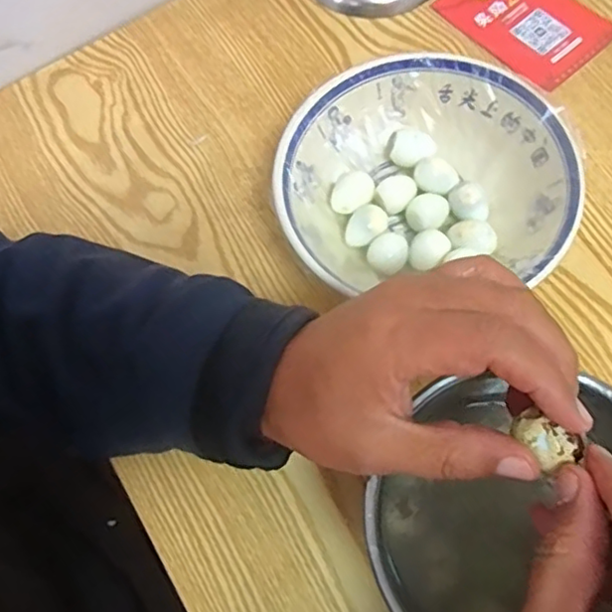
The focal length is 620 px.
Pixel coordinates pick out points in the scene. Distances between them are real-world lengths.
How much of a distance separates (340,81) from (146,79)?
16.4 cm

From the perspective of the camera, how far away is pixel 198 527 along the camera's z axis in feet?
1.140

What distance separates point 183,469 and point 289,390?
0.134 metres

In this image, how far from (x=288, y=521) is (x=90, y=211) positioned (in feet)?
0.799

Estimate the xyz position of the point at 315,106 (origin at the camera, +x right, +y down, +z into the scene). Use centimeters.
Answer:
(0.6, -12.2, 37.9)

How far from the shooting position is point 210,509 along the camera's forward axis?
1.152 ft

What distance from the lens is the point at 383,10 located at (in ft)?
1.555

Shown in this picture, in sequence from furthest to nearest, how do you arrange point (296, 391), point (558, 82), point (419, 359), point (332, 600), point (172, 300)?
point (558, 82), point (332, 600), point (172, 300), point (296, 391), point (419, 359)

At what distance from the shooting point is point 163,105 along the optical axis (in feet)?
1.481

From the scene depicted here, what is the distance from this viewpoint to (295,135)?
14.60 inches

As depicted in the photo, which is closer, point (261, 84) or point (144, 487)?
point (144, 487)

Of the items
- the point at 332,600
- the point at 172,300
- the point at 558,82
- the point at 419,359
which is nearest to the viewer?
the point at 419,359

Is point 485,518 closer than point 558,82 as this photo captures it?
Yes

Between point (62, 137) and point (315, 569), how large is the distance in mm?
340

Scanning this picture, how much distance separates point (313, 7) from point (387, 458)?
1.224ft

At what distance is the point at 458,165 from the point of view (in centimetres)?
40.4

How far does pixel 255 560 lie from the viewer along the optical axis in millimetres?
341

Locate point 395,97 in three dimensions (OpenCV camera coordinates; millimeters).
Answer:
(59, -136, 401)

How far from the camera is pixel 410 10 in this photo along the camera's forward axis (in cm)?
47.6

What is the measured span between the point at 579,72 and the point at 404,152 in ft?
0.512

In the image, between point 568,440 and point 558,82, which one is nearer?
point 568,440

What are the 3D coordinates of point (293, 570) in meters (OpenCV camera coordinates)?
(-0.007, 0.145, 0.338)

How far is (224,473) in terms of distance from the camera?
0.358m
